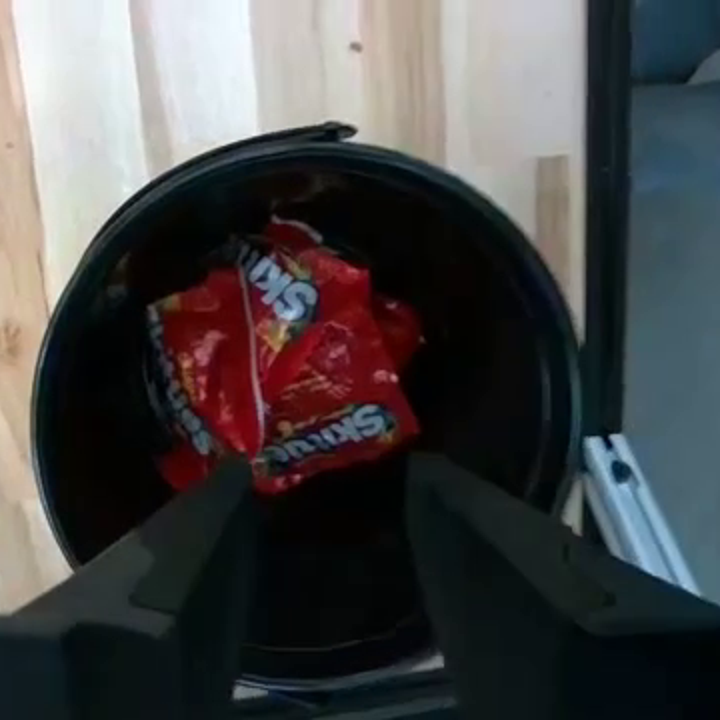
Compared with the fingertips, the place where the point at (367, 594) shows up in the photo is lower.
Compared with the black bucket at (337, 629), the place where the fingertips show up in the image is higher.
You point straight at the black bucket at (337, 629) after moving 0.008m to the right and 0.084m down.
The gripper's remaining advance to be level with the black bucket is 0.057m.
